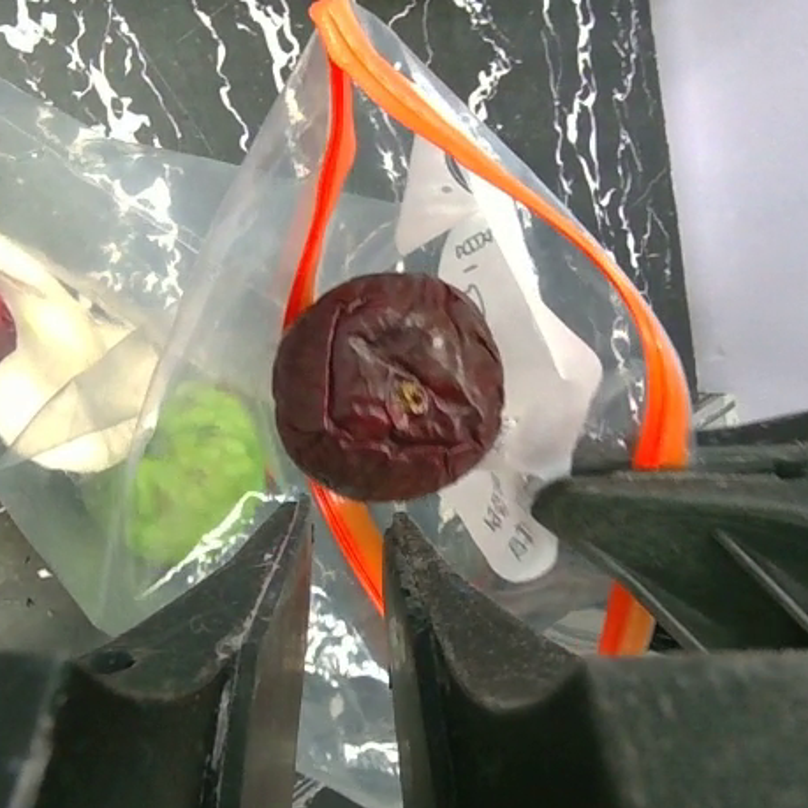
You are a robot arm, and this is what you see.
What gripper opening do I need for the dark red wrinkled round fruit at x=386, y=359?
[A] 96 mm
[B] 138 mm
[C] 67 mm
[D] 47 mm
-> [D]
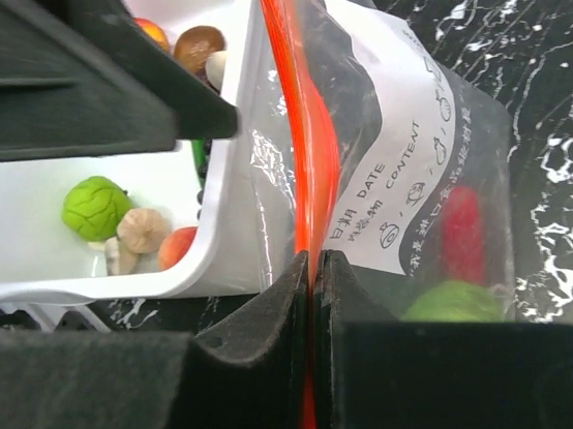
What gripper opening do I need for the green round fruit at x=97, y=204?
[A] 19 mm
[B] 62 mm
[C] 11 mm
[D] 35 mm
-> [B]
